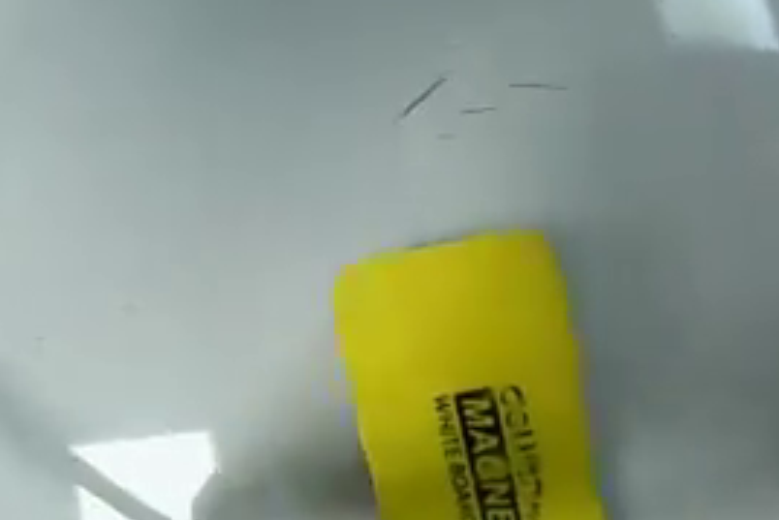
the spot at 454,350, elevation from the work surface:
0.026 m.
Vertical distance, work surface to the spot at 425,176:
0.000 m.
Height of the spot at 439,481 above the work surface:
0.027 m.
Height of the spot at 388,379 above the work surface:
0.025 m.
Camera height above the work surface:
0.154 m.
